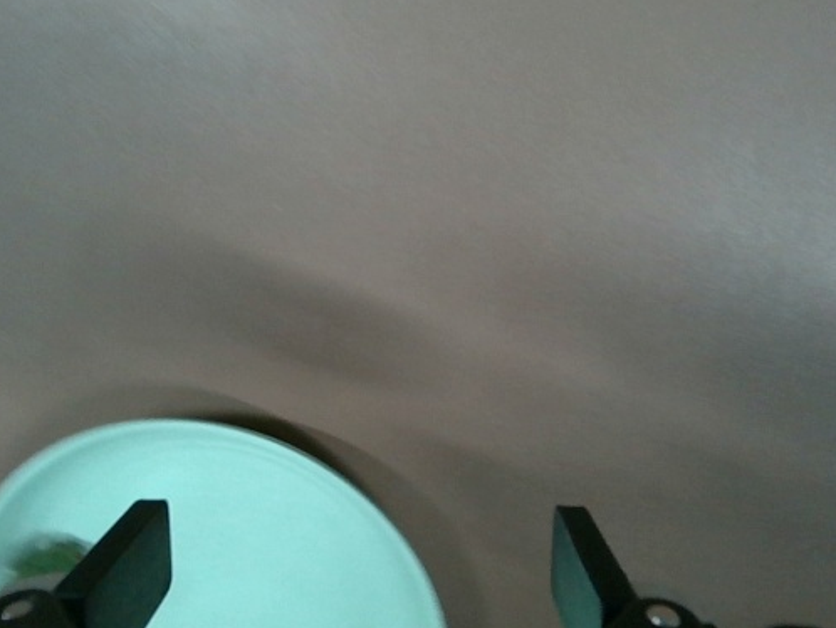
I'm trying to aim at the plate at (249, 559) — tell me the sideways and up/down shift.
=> 5.4 cm left, 5.7 cm down.
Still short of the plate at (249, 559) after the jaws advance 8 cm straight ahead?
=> Yep.
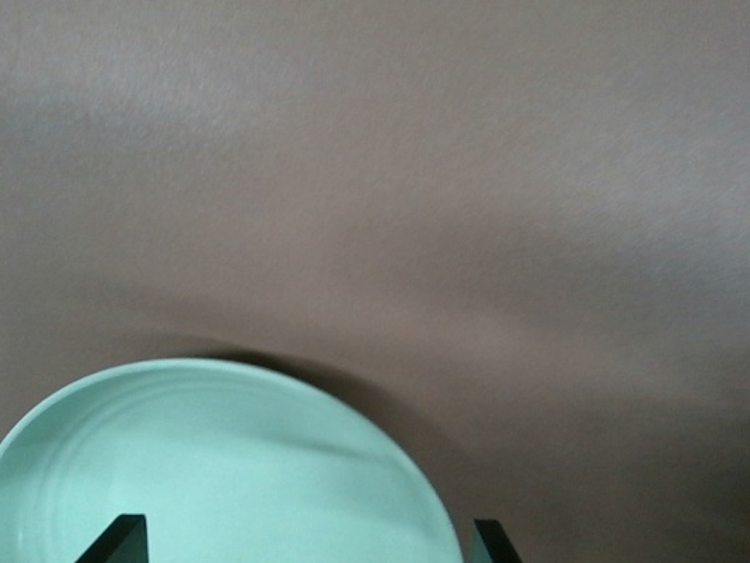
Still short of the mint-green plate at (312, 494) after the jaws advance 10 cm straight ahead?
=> Nope.
